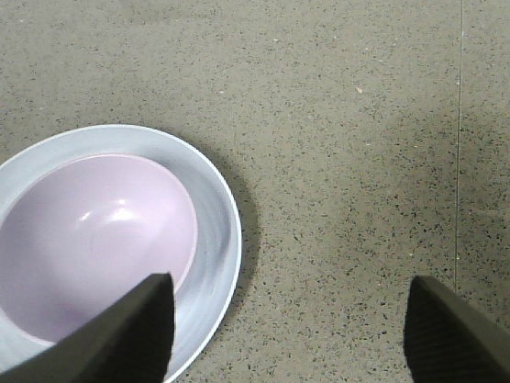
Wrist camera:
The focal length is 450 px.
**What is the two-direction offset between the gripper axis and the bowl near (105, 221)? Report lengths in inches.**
The sideways and vertical offset from the gripper's axis to the bowl near (105, 221) is 5.6 inches to the left and 3.0 inches down.

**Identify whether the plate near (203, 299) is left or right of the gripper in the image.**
The answer is left.

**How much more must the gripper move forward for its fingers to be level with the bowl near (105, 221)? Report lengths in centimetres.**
Something like 22.0 centimetres.

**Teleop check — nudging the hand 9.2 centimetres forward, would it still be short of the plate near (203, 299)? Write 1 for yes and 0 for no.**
1

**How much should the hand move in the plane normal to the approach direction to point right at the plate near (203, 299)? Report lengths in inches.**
Move the gripper 2.5 inches to the left and 4.6 inches down.

